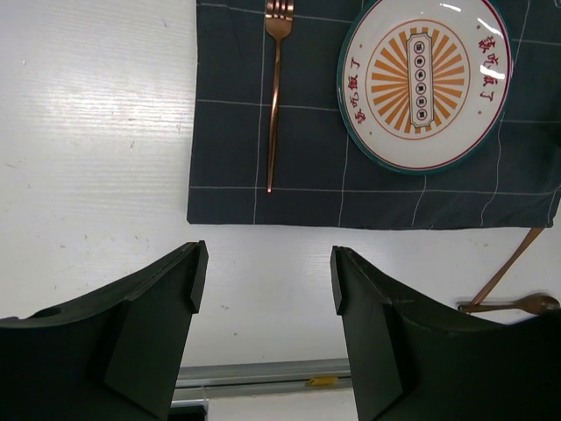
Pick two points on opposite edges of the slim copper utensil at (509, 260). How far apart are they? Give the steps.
True size ≈ 13.7 cm
Endpoints: (472, 305), (538, 228)
Apparent size = √((538 − 472)² + (305 − 228)²) = 101 px
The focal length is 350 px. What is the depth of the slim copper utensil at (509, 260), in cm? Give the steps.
Distance = focal length × true size ÷ apparent size = 350 × 13.7 ÷ 101 = 47.5 cm
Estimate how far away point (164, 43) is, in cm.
32.9
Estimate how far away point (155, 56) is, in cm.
33.1
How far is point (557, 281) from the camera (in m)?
0.50
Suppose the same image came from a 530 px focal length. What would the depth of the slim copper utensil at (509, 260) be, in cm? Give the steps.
Distance = focal length × true size ÷ apparent size = 530 × 13.7 ÷ 101 = 71.9 cm
